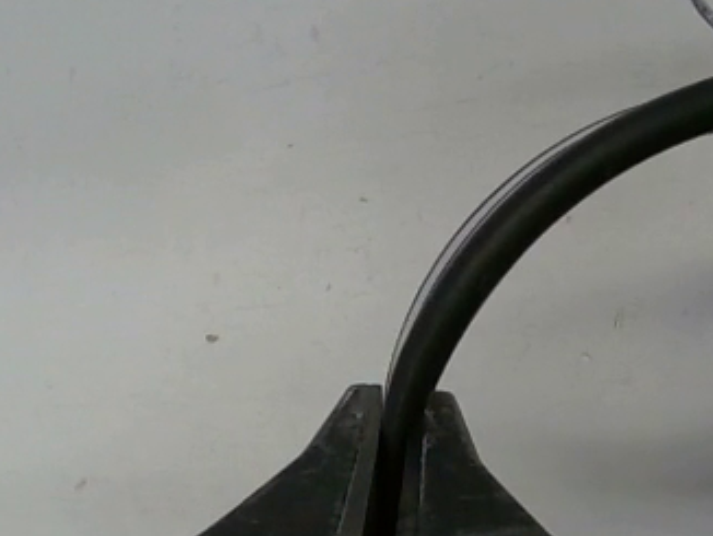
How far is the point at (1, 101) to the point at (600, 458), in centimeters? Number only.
38.6
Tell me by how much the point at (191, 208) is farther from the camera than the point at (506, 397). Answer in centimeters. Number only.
8.5
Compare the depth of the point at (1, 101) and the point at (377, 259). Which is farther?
point at (1, 101)
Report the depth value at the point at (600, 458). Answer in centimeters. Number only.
33.3
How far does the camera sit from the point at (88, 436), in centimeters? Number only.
47.1
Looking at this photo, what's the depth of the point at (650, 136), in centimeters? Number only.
12.0
